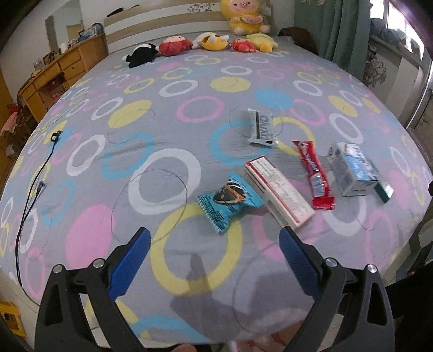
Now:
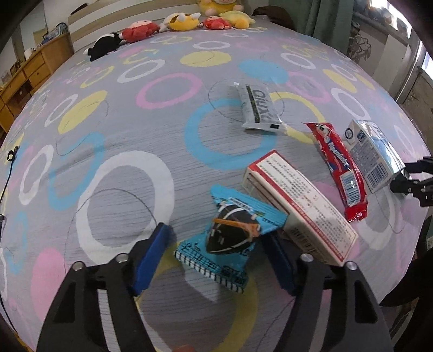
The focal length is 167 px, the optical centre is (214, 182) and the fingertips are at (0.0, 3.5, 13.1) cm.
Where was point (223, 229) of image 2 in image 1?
[225, 191]
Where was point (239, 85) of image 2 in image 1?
[251, 111]
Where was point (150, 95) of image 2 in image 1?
[186, 111]
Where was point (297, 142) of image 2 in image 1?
[285, 154]
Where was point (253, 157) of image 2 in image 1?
[252, 160]
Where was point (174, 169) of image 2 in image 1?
[202, 162]
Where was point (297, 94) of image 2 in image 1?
[295, 119]
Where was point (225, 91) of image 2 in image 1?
[240, 114]
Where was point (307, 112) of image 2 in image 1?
[300, 133]
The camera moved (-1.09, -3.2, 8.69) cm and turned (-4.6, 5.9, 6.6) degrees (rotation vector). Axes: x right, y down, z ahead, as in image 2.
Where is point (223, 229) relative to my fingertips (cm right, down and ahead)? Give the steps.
Match in image 1: (225, 191)
Lens distortion: small
Corrected for the turn = (225, 191) rotated by (4.6, -5.9, -6.6) degrees = (208, 177)
Parallax in y = 177 − 229 = -52 px
Pixels from centre = 177 − 182 = -5 px
Depth = (focal length × move down − pixels from centre × move ahead) ÷ parallax = (167 × (-3.2) − (-5) × 8.69) ÷ (-52) = (-534.4 − (-43.45)) ÷ (-52) = -490.95 ÷ (-52) = 9.4 cm
Right of the camera = (x − centre x) × depth ÷ focal length = (223 − 214) × 9.4 ÷ 167 = 0.5 cm
Down from the camera = (y − centre y) × depth ÷ focal length = (229 − 182) × 9.4 ÷ 167 = 2.6 cm
Offset = (right, down, depth) − fingertips = (0.5, 2.6, 9.4) − (0.0, 3.5, 13.1) = (0.5, -0.9, -3.7) cm
Between the fingers? maybe
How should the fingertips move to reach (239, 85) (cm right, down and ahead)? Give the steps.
Match in image 1: (251, 111)
Lens distortion: significant, but it mostly cancels in the depth
Corrected for the turn = (251, 111) rotated by (4.6, -5.9, -6.6) degrees = (225, 93)
Parallax in x = 225 − 239 = -14 px
Pixels from centre = 225 − 214 = 11 px
Depth = (focal length × move right − pixels from centre × move ahead) ÷ parallax = (167 × (-1.09) − 11 × 8.69) ÷ (-14) = (-182.03 − 95.59) ÷ (-14) = -277.62 ÷ (-14) = 19.8 cm
Right of the camera ≈ 3.4 cm
Down from the camera ≈ -13.2 cm
Offset = (right, down, depth) − fingertips = (3.4, -13.2, 19.8) − (0.0, 3.5, 13.1) = (3.4, -16.7, 6.7) cm
Between the fingers? no
